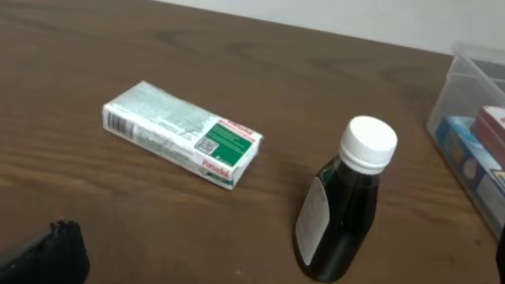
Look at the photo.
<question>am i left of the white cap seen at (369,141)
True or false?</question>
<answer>true</answer>
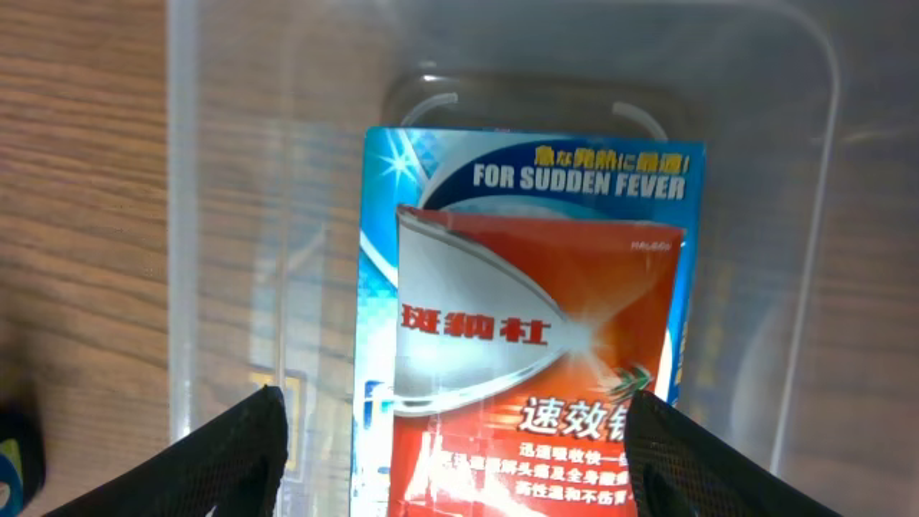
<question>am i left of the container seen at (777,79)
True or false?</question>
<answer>true</answer>
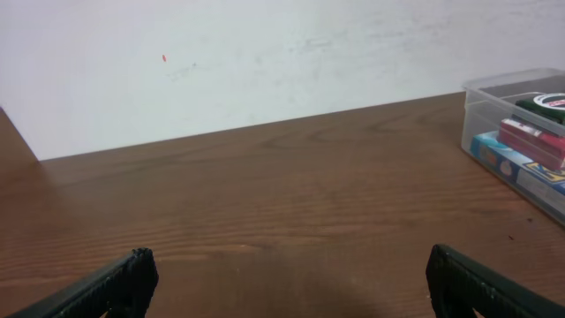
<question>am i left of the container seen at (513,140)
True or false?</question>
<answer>true</answer>
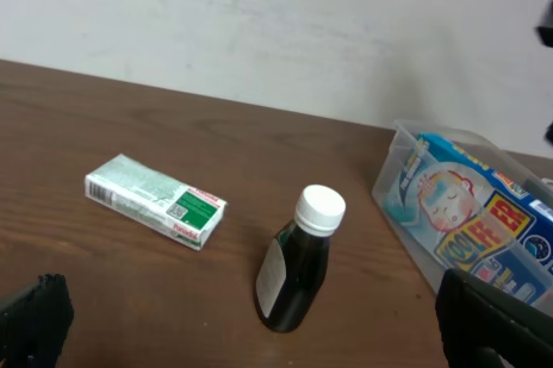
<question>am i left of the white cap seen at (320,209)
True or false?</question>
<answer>true</answer>
